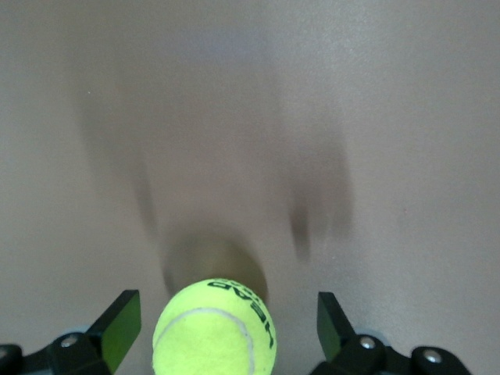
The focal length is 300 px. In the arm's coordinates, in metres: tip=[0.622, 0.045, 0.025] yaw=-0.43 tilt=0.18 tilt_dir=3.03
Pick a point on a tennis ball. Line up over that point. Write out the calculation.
Tennis ball: at (215, 329)
Where the gripper would land: (231, 298)
Error right in the picture ~ -0.002 m
Error up in the picture ~ 0.001 m
Picture right, in the arm's axes = (cos(yaw), sin(yaw)) = (cos(-0.43), sin(-0.43)) = (0.909, -0.417)
Picture up, in the arm's axes = (-sin(yaw), cos(yaw)) = (0.417, 0.909)
Move = error right * picture right + error up * picture up = -0.002 * (0.909, -0.417) + 0.001 * (0.417, 0.909) = (-0.001, 0.002) m
New position = tip + move = (0.622, 0.045) + (-0.001, 0.002) = (0.621, 0.047) m
Distance to move = sqrt((-0.001)**2 + 0.002**2) = 0.002 m
Lined up before the move (within 0.02 m)? 0.002 < 0.02, so yes
